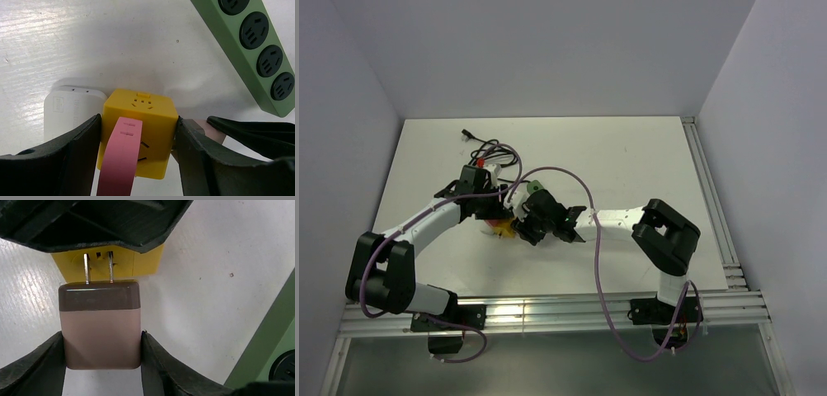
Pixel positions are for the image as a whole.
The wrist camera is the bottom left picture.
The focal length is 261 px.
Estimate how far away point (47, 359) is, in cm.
10.4
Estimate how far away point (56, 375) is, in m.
0.119
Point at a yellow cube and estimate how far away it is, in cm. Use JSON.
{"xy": [141, 262], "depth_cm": 14.6}
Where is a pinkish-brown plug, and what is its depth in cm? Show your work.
Pixel: (101, 324)
Edges: (60, 313), (140, 311)
Apparent span = √((140 - 60)² + (313 - 311)²) = 80 px
Actual span ≈ 4.0 cm
Distance = focal length · actual span / apparent span = 261 · 4.0 / 80 = 13.1 cm
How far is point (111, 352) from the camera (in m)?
0.130
